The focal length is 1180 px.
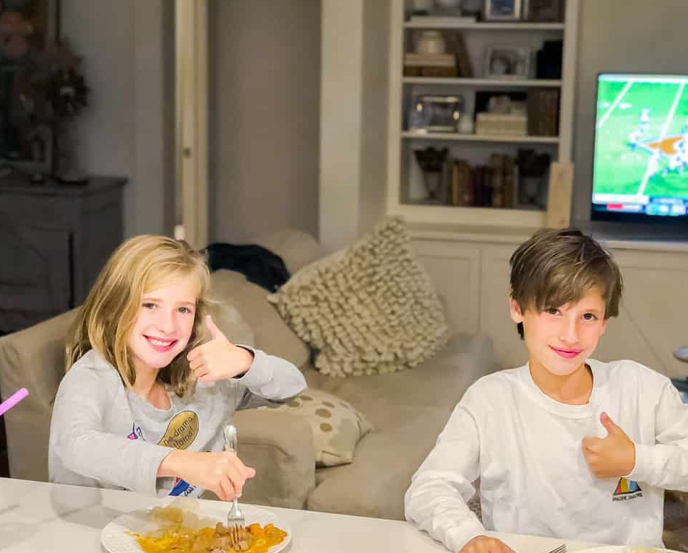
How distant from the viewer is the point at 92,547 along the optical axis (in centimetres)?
159

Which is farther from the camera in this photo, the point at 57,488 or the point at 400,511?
the point at 400,511

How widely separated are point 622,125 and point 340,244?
134cm

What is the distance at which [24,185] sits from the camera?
570 cm

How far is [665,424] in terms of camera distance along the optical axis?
1801 millimetres

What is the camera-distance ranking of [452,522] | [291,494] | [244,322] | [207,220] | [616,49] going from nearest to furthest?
[452,522]
[291,494]
[244,322]
[616,49]
[207,220]

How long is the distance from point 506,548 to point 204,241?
522cm

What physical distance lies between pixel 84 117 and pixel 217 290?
3005 millimetres

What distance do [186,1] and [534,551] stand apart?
214 inches

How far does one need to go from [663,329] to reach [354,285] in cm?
176

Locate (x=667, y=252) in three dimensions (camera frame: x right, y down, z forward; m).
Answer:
(1.35, -0.10, 4.95)

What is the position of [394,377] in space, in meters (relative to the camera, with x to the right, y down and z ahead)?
(0.16, 0.33, 3.79)

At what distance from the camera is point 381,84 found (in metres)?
5.24

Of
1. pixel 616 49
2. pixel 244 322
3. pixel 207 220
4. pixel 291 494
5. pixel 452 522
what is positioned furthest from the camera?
pixel 207 220

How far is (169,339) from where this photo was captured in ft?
5.75

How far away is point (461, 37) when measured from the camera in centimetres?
547

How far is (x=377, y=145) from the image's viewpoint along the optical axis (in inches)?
206

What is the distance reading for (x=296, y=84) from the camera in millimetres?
6300

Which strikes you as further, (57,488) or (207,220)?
(207,220)

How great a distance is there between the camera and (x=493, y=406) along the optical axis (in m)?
1.82

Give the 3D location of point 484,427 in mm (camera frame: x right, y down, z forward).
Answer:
(215, 231, 1807)

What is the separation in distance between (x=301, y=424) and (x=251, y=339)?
651 mm

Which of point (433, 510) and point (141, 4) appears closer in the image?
point (433, 510)
